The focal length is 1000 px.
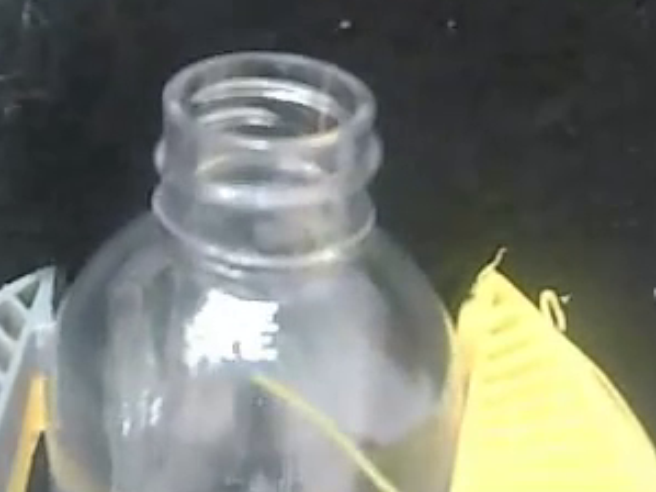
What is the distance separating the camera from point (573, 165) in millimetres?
119

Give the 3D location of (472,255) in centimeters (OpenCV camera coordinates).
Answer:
(1.7, 0.1, 12.3)

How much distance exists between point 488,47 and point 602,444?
0.041 metres

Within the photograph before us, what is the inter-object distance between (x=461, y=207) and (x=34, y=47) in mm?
52

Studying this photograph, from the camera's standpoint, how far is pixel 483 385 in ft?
0.363

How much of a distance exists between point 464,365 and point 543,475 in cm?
1.8

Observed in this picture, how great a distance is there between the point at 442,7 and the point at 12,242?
0.053m

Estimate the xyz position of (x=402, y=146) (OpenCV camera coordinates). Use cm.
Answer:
(0.8, -1.1, 11.2)

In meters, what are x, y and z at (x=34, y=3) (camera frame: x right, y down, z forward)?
(-0.029, -0.024, 0.094)

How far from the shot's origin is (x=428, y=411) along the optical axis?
0.109 metres

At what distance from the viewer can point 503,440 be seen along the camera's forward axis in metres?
0.103

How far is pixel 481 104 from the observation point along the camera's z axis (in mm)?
111

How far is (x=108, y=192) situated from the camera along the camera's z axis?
0.106m

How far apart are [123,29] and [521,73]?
0.043 metres

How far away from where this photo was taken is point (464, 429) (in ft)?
0.345

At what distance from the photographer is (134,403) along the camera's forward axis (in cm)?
10.7

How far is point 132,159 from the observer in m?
0.105
